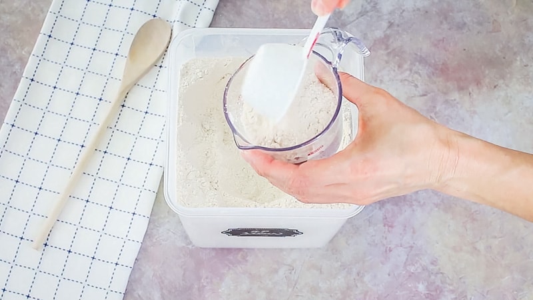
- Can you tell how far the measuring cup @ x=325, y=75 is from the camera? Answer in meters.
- 0.831 meters
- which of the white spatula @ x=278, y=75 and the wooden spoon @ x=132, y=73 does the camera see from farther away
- The wooden spoon
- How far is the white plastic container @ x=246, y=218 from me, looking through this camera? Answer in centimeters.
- 87.6 centimeters
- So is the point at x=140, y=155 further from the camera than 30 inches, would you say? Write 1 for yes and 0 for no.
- 1
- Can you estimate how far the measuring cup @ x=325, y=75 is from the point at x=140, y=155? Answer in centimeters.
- 27.3 centimeters
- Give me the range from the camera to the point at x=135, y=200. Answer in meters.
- 1.004 meters
